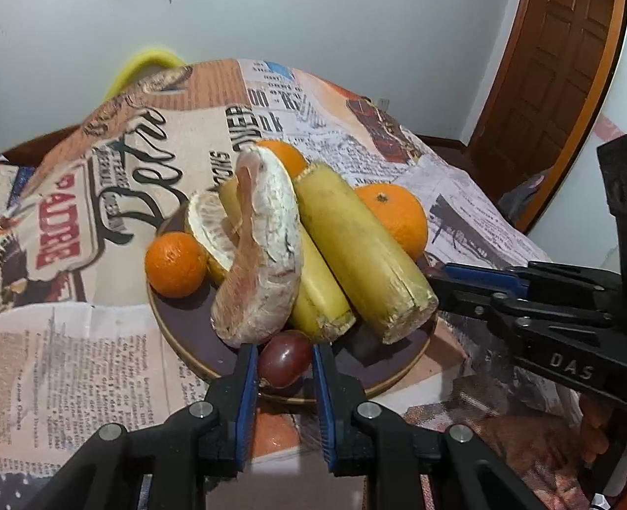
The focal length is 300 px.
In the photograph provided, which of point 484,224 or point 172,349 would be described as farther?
point 484,224

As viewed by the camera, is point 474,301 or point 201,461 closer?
point 201,461

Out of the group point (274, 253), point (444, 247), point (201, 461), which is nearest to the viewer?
point (201, 461)

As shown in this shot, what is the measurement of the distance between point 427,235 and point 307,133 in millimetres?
279

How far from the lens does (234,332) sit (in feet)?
0.46

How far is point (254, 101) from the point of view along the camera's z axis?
430 mm

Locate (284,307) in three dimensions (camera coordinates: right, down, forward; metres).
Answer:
(-0.012, 0.023, 0.132)

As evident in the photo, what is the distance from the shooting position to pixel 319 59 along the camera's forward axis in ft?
4.27

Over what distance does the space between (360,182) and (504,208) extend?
1.69m

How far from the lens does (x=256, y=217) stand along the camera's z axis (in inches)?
5.06

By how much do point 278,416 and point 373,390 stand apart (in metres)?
0.05

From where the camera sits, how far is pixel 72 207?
20.2 cm

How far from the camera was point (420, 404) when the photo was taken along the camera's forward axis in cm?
15.1

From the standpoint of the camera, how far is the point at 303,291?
149 millimetres

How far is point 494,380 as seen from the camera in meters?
0.17

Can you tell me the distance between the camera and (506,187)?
1784 millimetres

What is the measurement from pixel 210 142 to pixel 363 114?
0.31 metres

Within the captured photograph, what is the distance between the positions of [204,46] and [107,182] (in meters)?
1.18

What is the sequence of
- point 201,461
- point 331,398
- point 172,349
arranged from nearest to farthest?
point 201,461 < point 331,398 < point 172,349

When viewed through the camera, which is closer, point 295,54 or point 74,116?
point 74,116

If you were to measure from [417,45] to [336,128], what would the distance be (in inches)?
60.39

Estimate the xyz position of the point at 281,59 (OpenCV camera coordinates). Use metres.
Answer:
(-0.130, -0.938, 1.231)

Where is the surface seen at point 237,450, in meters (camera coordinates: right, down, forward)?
(-0.018, 0.049, 0.063)
